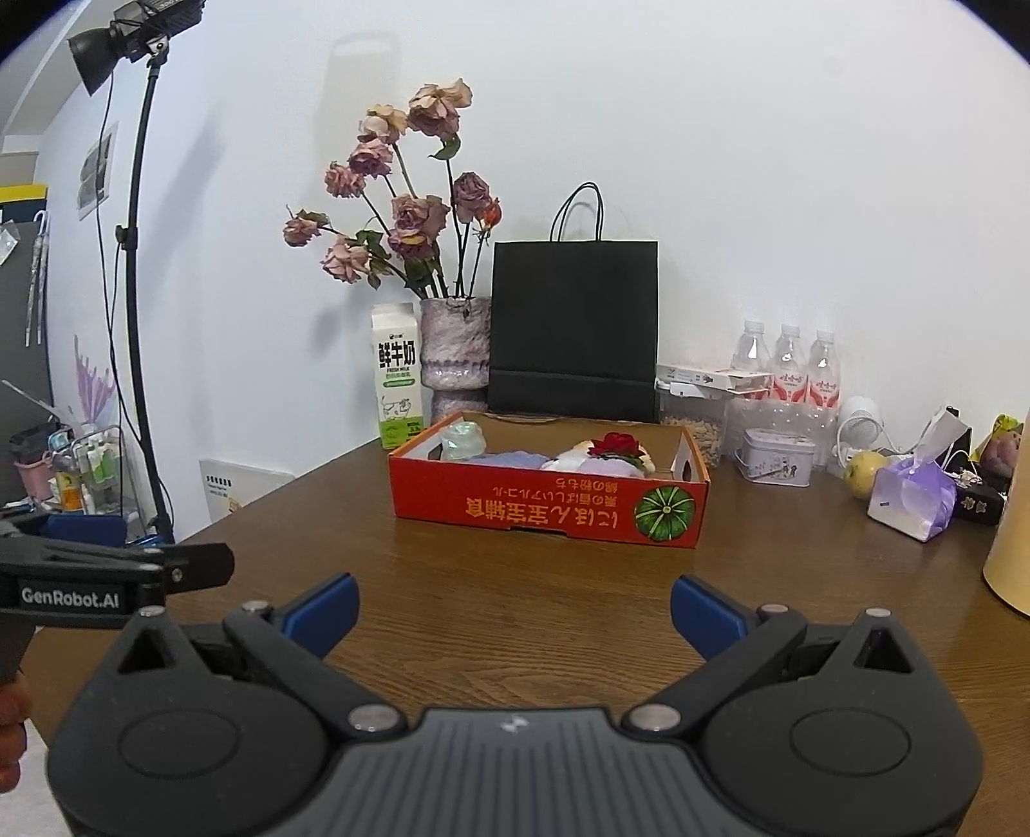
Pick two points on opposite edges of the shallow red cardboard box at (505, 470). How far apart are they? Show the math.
True size ≈ 32.9 cm
Edge pixels: (389, 460), (708, 489)
Size in pixels = √((708 − 389)² + (489 − 460)²) = 320 px
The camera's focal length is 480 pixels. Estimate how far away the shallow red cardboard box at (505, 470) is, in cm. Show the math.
Distance = focal length × true size / size in pixels = 480 × 32.9 / 320 = 49.4 cm
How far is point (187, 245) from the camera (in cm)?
102.1
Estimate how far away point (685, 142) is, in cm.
63.0
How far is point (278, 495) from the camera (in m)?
0.587
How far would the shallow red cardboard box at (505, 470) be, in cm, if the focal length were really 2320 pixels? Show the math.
Distance = focal length × true size / size in pixels = 2320 × 32.9 / 320 = 238.5 cm
